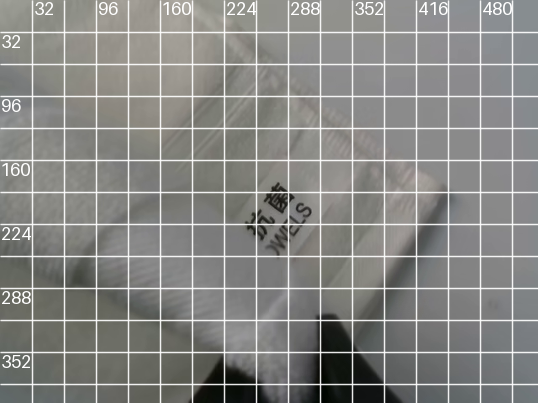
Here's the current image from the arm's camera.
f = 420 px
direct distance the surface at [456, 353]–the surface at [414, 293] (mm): 27
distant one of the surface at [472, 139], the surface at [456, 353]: surface at [472, 139]
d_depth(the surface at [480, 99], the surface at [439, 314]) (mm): 28
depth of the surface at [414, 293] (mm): 168
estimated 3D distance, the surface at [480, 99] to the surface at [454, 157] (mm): 32
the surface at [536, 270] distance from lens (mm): 175
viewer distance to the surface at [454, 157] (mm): 186
